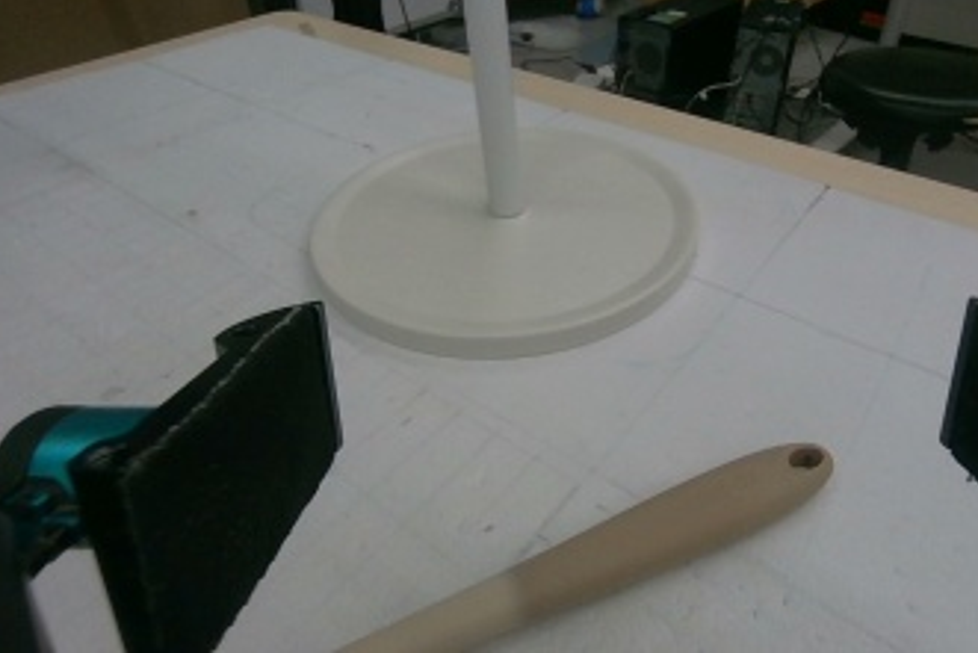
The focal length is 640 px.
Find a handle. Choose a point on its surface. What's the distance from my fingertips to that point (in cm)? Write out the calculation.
Where the fingertips would meet: at (620, 335), depth ≈ 11.2 cm
Handle: at (639, 545), depth ≈ 19.4 cm
Ahead = object depth - fingertip depth = 19.4 - 11.2 = 8.2 cm
Right of the fingertips ≈ 1.2 cm
Down from the fingertips ≈ 6.8 cm
Total distance = √(ahead² + right² + down²) = √(8.2² + 1.2² + 6.8²) = 10.7 cm
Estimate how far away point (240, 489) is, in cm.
6.8
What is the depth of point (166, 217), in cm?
37.4
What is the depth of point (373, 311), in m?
0.286
